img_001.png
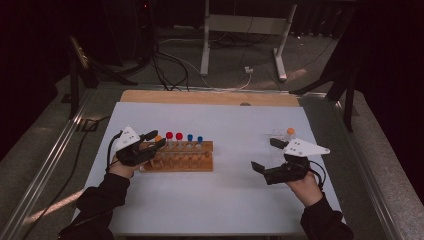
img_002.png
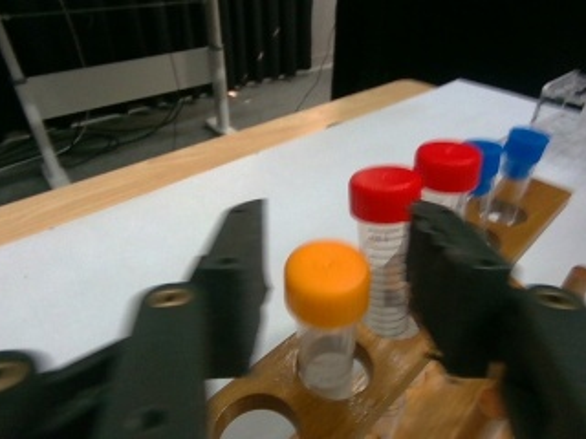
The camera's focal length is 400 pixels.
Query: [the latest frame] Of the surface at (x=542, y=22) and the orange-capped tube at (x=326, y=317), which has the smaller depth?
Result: The orange-capped tube at (x=326, y=317).
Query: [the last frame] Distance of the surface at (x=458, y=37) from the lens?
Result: 1.168 m.
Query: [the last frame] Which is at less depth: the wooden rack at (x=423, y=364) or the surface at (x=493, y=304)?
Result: The surface at (x=493, y=304).
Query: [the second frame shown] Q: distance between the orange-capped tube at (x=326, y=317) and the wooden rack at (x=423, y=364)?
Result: 0.049 m.
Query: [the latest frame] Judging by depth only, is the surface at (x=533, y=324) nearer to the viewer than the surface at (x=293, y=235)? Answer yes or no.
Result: Yes.
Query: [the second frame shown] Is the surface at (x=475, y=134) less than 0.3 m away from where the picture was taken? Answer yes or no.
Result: No.
